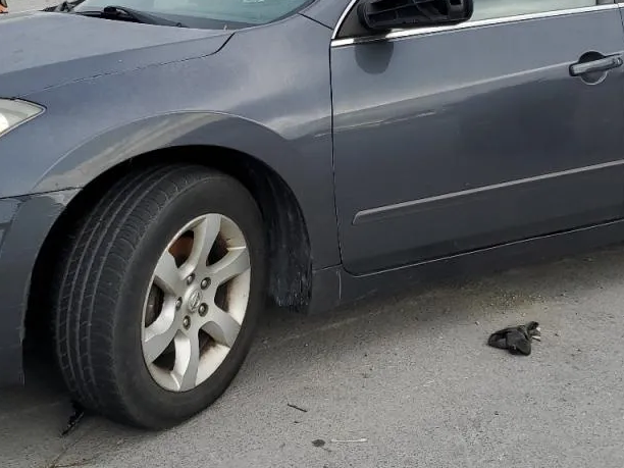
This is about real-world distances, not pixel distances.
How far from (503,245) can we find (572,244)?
37 centimetres

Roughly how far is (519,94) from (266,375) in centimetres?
127

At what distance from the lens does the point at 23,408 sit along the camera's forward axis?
316cm

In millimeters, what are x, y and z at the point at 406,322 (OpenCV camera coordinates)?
(343, 322, 3895)

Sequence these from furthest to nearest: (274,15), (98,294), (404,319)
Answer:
(404,319)
(274,15)
(98,294)

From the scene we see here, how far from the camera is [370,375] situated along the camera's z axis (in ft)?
11.3

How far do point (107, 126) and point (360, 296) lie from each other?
3.44 feet

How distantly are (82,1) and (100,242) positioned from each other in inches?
66.8

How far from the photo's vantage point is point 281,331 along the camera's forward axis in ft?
12.5

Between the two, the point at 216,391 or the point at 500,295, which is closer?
the point at 216,391

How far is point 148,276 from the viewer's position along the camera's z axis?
9.28ft

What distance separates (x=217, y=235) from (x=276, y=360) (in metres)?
0.66

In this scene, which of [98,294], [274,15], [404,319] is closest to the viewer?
[98,294]

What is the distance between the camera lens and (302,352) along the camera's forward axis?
363 cm

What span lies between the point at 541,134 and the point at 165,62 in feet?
4.56

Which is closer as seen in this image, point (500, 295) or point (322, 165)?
point (322, 165)

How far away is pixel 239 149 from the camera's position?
300 centimetres

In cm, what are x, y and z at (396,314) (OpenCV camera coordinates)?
(31, 30, 397)

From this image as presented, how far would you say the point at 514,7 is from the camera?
368cm

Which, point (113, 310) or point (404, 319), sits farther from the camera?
point (404, 319)

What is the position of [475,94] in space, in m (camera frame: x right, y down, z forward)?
(0.54, -0.46, 3.46)

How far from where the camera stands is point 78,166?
2700 millimetres

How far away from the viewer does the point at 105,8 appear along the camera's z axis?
374 centimetres
